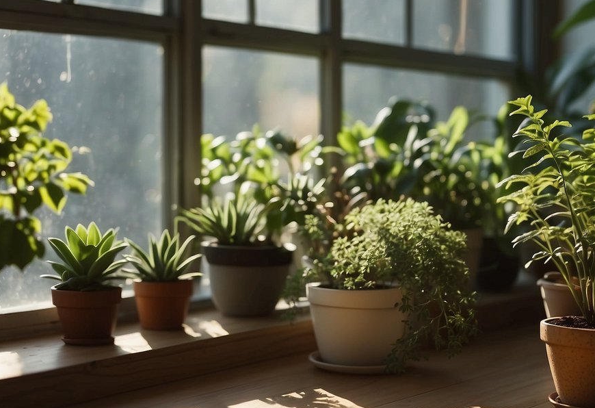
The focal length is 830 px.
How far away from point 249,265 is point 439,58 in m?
1.57

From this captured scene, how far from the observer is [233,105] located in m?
3.12

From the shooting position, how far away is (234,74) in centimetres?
310

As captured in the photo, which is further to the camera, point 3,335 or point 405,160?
point 405,160

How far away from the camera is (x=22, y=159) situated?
93.8 inches

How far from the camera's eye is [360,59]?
3474 millimetres

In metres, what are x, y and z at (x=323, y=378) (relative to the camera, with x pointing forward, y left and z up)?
(2.44, -0.08, -0.51)

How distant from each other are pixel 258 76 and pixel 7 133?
134 centimetres

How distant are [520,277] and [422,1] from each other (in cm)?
136

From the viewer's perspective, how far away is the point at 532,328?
328cm

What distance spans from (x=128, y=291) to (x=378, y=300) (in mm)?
923

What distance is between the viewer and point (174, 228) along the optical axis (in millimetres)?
2889

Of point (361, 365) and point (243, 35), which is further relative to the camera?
point (243, 35)

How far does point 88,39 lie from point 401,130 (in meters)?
1.23

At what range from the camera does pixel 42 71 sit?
2.61 meters

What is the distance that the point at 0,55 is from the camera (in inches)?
99.1

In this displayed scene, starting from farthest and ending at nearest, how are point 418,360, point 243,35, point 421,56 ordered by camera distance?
point 421,56, point 243,35, point 418,360

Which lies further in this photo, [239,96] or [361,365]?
[239,96]

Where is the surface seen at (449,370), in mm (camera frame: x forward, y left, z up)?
(2565, -470, -514)

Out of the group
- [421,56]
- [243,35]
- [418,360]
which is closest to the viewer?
[418,360]

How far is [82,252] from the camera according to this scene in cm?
239

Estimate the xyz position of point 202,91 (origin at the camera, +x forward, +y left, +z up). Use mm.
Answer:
(2948, 339, 401)

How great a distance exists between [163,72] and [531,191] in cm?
139
